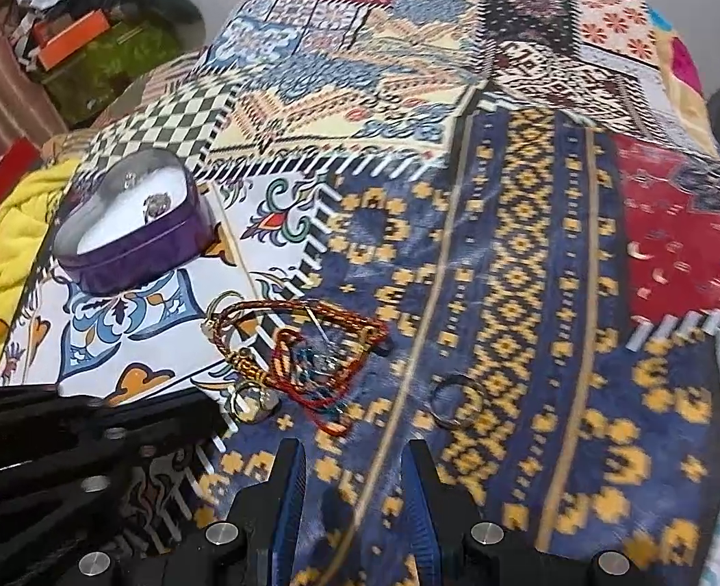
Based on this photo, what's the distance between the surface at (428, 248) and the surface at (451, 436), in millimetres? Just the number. 92
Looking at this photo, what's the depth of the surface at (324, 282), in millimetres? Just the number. 206
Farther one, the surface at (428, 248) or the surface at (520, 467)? surface at (428, 248)
